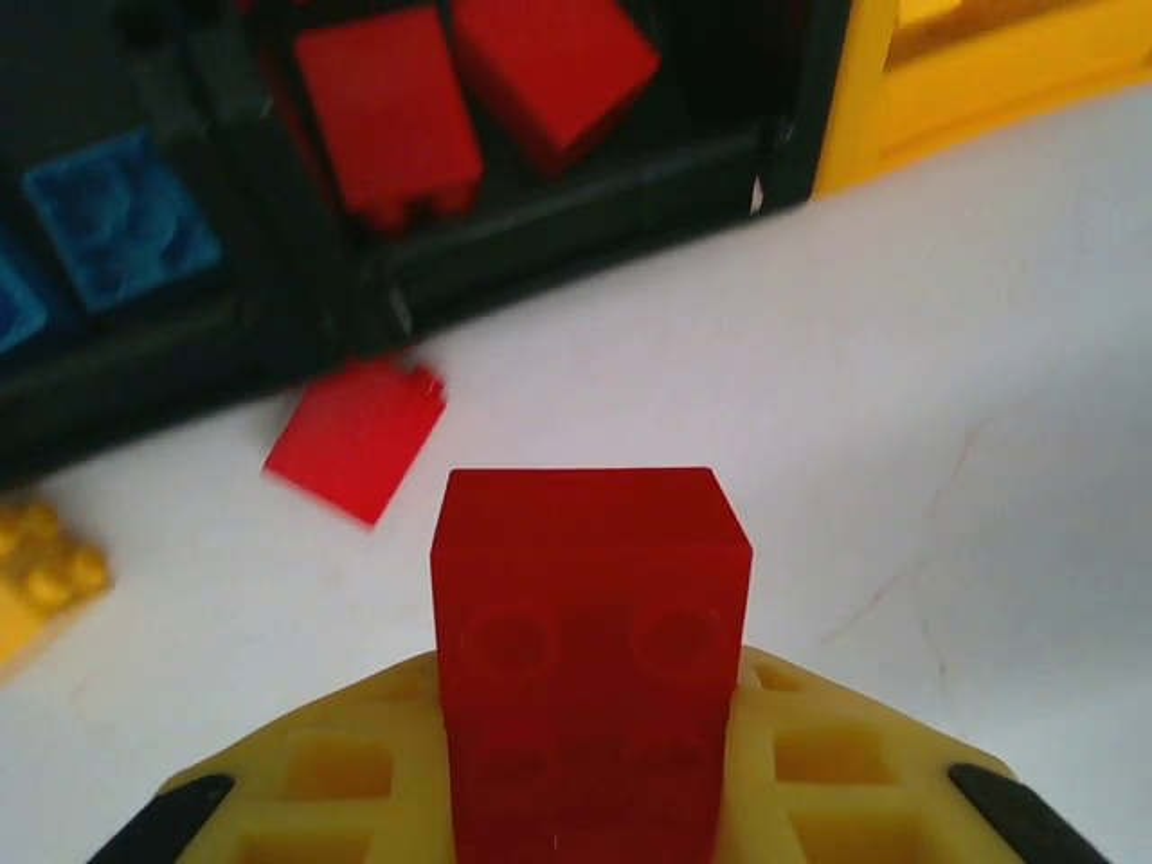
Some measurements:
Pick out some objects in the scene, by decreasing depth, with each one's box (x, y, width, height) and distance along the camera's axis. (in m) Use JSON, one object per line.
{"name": "black plastic bin", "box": [0, 0, 850, 484], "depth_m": 0.171}
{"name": "yellow toy brick", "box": [815, 0, 337, 194], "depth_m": 0.166}
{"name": "blue toy brick", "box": [23, 131, 200, 180], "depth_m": 0.162}
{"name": "yellow toy brick", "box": [0, 502, 108, 162], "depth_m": 0.159}
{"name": "blue toy brick", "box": [0, 229, 49, 127], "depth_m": 0.155}

